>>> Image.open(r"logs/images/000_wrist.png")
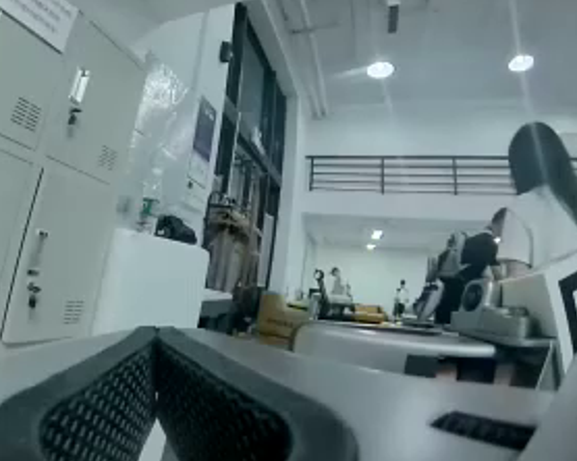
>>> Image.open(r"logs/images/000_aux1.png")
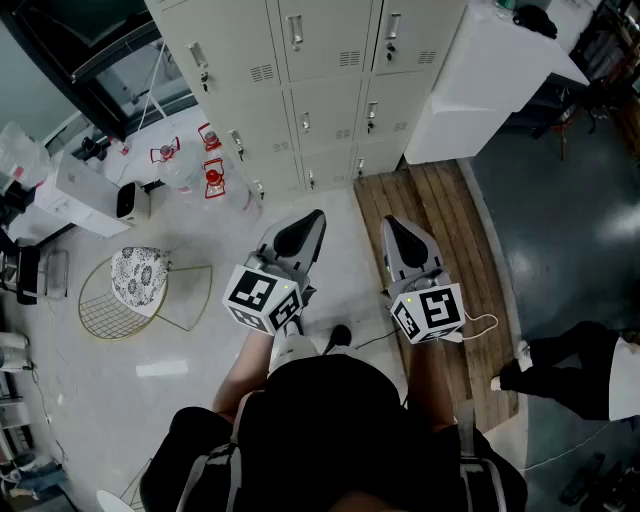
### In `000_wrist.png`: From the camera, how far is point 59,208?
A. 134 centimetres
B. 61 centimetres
B.

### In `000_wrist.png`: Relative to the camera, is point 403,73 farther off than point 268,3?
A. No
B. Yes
B.

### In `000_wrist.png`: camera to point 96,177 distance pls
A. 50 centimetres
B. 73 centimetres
B.

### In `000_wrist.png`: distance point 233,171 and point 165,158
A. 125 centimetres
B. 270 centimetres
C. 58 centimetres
B.

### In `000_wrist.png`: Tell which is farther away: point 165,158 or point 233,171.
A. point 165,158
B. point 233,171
B.

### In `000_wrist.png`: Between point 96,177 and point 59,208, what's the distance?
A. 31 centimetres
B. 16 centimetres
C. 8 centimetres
B.

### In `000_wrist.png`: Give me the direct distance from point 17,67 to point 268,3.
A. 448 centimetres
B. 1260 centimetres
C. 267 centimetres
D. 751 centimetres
A.

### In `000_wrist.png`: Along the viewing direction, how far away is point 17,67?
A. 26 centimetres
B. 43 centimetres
B.

